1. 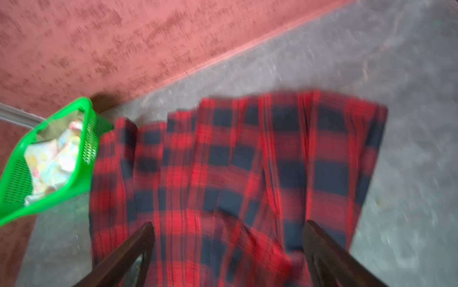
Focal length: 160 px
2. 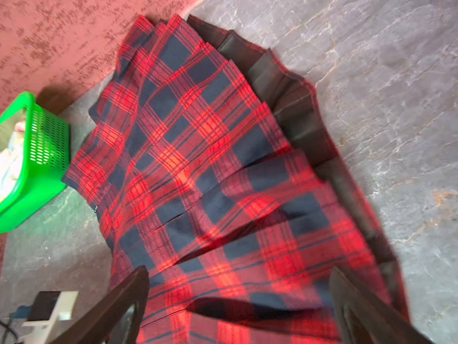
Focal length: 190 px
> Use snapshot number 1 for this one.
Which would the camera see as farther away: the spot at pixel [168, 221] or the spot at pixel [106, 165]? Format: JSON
{"answer": "spot at pixel [106, 165]"}
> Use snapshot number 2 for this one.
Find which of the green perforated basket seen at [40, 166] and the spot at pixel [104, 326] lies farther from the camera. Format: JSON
{"answer": "green perforated basket seen at [40, 166]"}
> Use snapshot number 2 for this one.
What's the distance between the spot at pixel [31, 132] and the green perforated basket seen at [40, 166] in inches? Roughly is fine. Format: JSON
{"answer_in": 3}
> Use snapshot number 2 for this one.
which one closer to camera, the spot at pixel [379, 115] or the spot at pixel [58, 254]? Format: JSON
{"answer": "spot at pixel [379, 115]"}
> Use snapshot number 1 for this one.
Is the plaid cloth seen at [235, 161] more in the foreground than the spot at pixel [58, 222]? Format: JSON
{"answer": true}
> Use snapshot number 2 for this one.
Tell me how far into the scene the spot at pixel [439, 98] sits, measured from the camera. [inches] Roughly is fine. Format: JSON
{"answer_in": 7}
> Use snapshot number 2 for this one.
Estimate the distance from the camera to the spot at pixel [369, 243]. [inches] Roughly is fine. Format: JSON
{"answer_in": 8}
